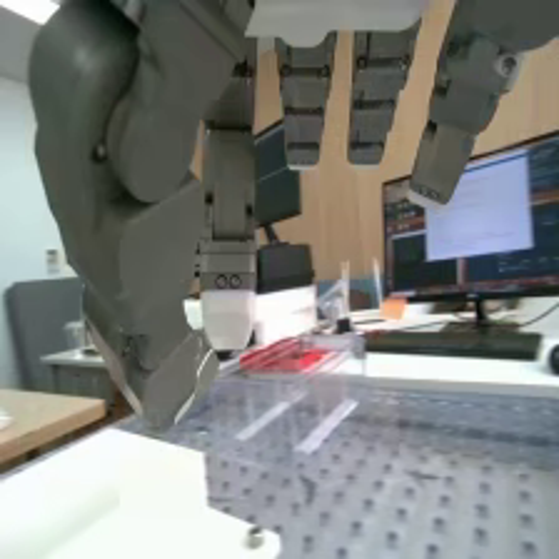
| pixel (422, 268) to the keyboard located at (452, 343) dist | 28 centimetres |
| the lit monitor located at (480, 218) depth from viewpoint | 100 centimetres |
| distance camera to the keyboard located at (452, 343) | 87 centimetres |
